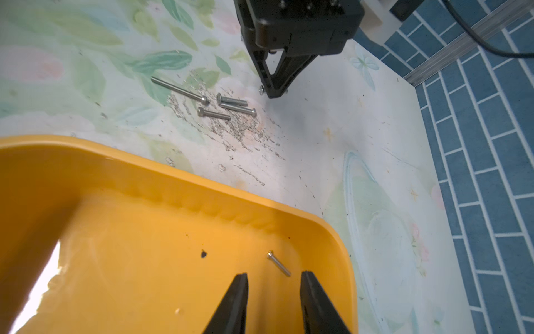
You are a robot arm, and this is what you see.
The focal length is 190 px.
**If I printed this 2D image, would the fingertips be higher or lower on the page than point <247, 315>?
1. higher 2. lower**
1

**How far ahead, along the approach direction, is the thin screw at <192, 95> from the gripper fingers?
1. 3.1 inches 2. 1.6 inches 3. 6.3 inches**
3

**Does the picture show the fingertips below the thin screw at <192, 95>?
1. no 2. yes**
2

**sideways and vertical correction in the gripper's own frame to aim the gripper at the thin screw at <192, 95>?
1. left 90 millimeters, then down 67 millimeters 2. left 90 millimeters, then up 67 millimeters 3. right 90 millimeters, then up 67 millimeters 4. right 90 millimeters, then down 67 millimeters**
2

